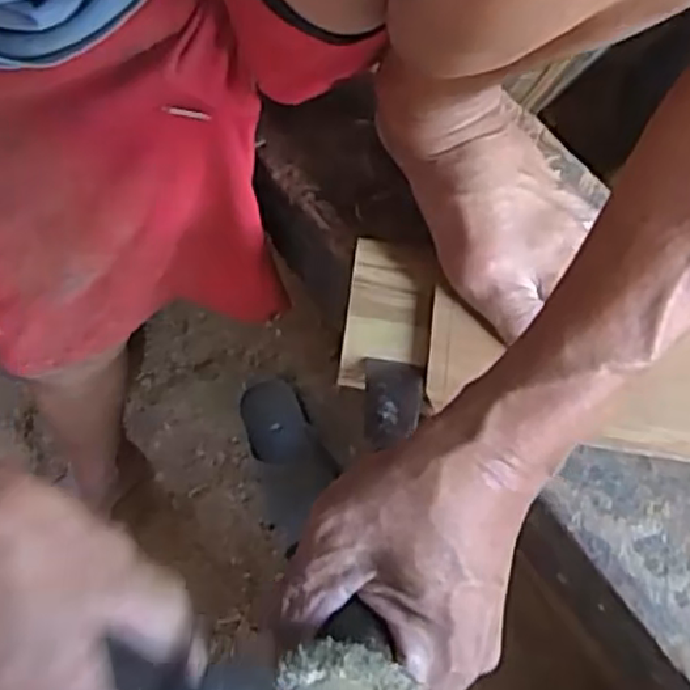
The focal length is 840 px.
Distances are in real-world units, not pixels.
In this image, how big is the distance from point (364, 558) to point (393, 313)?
8.80 inches

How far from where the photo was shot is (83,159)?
51.3 cm

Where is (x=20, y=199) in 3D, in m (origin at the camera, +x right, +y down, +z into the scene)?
(-0.220, -0.098, 0.554)

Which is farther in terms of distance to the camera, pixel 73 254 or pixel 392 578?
pixel 73 254

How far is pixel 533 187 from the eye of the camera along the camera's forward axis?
0.50m

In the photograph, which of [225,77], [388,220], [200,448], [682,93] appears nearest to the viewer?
[682,93]

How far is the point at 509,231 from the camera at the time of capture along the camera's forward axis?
0.49m

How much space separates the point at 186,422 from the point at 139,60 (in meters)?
0.76

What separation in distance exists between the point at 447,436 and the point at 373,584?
6.1 centimetres

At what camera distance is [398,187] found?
57.6 centimetres

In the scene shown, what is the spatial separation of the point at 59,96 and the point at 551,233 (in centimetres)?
29.6

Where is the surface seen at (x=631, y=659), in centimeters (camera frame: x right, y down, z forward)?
(33.2, 36.7, 101.6)

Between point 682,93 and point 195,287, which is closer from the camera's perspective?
point 682,93

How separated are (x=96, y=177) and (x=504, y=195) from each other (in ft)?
0.82

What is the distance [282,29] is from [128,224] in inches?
7.68

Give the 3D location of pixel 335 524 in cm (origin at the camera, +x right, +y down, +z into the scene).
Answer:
(-0.4, 6.6, 31.1)

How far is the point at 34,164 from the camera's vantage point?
52.4 centimetres

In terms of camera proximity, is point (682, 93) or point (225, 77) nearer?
point (682, 93)

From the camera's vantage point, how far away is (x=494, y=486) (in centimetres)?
31.6

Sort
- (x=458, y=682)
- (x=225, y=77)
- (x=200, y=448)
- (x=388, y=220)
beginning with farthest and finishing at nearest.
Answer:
(x=200, y=448), (x=388, y=220), (x=225, y=77), (x=458, y=682)

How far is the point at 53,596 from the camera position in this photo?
0.839 ft

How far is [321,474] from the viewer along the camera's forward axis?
3.518 feet

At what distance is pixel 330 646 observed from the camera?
28.2 centimetres
